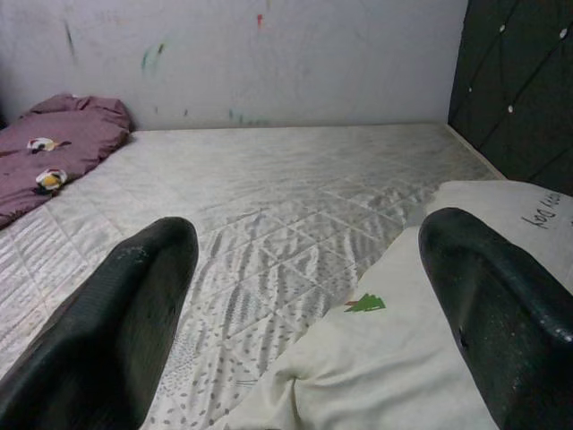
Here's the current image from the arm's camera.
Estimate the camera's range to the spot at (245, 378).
49.5 cm.

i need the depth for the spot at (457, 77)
126.2 cm.

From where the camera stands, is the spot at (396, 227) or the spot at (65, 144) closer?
The spot at (396, 227).

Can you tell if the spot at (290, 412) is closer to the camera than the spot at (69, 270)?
Yes.

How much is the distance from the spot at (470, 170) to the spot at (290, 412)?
87.1 cm.

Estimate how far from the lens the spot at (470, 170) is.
101.1 cm.

